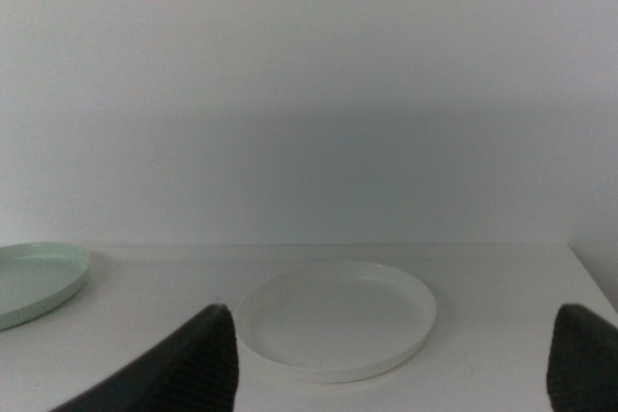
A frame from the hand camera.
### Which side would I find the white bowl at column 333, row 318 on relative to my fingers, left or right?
left

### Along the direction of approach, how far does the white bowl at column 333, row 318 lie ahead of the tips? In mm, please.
approximately 331 millimetres

